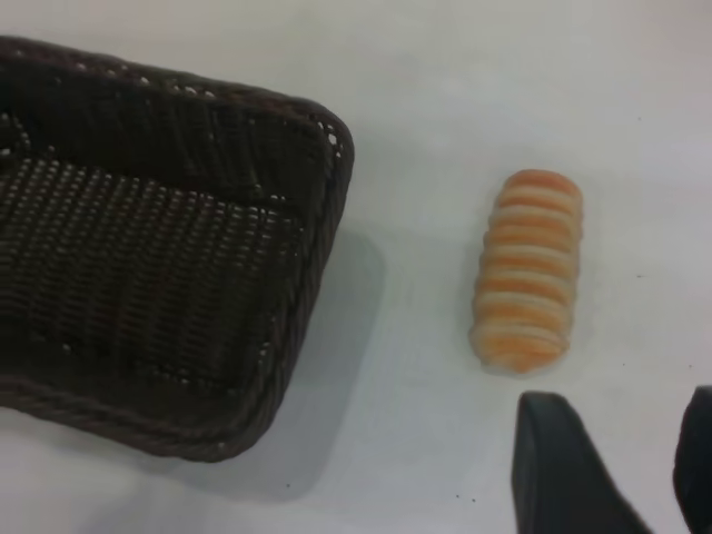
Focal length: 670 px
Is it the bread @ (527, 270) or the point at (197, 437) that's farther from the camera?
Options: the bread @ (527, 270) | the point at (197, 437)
the bread @ (527, 270)

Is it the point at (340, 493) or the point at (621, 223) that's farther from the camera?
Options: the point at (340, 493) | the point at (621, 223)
the point at (621, 223)

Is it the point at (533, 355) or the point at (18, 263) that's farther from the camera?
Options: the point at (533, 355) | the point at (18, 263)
the point at (18, 263)

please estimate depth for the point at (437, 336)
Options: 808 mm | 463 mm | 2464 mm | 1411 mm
463 mm

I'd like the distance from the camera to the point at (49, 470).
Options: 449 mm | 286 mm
449 mm

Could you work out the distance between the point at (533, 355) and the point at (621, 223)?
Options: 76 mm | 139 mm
139 mm

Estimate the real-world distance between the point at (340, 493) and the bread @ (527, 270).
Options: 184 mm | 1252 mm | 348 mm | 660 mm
184 mm

